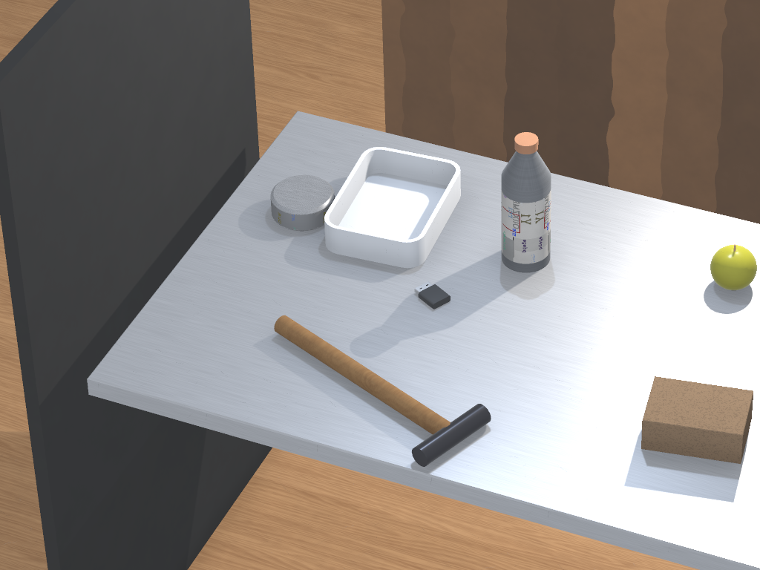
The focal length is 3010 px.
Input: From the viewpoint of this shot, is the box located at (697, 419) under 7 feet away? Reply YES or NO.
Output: NO
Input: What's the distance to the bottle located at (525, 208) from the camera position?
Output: Approximately 12.6 feet
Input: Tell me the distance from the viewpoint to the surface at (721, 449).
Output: Approximately 11.8 feet
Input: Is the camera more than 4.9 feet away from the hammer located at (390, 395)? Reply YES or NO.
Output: YES
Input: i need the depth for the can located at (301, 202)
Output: Approximately 13.1 feet
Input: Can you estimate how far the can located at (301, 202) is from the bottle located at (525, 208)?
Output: Approximately 1.1 feet
